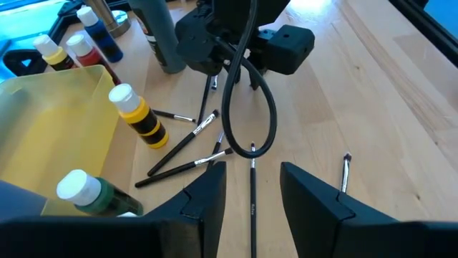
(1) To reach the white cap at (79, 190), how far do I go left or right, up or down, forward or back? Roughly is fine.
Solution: 139mm left, 58mm down, 69mm forward.
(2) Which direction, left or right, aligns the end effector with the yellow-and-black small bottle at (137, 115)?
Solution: Left.
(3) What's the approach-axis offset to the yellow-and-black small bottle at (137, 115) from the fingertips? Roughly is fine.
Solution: 165mm.
